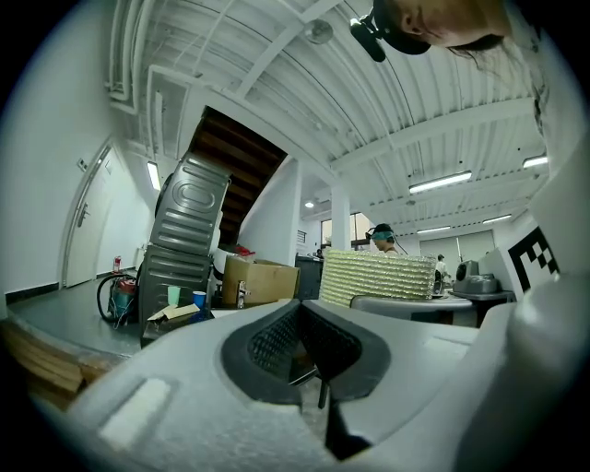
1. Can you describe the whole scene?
This is a fisheye view of an indoor workspace with white walls and a white ribbed ceiling with strip lights. Stacked dark cases and a cardboard box stand near the underside of a staircase, with a door on the left. People are visible at the upper right and in the background, and a pale gripper with dark jaws fills the foreground.
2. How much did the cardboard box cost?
Can't tell from the photo
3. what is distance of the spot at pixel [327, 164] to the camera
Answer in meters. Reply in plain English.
2.07m, roughly.
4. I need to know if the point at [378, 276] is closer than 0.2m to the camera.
yes
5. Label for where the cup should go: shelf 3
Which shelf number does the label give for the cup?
Shelf 3
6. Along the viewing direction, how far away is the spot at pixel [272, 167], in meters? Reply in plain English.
I'd estimate 2.09m.
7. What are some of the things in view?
Cardboard box, cups, stacked dark cases, door, staircase, people, ceiling lights
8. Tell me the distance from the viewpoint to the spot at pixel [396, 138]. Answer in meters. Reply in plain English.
Maybe 1.41m.
